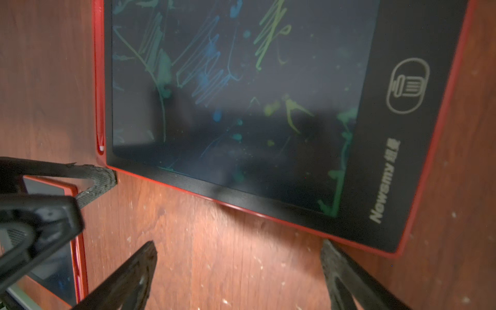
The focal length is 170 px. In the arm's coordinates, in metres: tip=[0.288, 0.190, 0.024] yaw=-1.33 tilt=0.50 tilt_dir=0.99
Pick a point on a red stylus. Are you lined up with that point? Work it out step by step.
Red stylus: pixel (101, 107)
Going straight down, the gripper lands at: (250, 238)
Offset right in the picture ≈ -0.133 m
Offset up in the picture ≈ 0.080 m
Picture right, in the arm's axes = (cos(yaw), sin(yaw)) = (cos(-1.33), sin(-1.33)) = (0.238, -0.971)
Picture up, in the arm's axes = (-sin(yaw), cos(yaw)) = (0.971, 0.238)
Move = offset right × picture right + offset up × picture up = -0.133 × (0.238, -0.971) + 0.080 × (0.971, 0.238) = (0.046, 0.148) m
Goal = tip + move = (0.288, 0.190) + (0.046, 0.148) = (0.334, 0.338) m
Length of the move = √(0.046² + 0.148²) = 0.155 m
Lined up (within 0.02 m)? 0.155 ≥ 0.02, so no
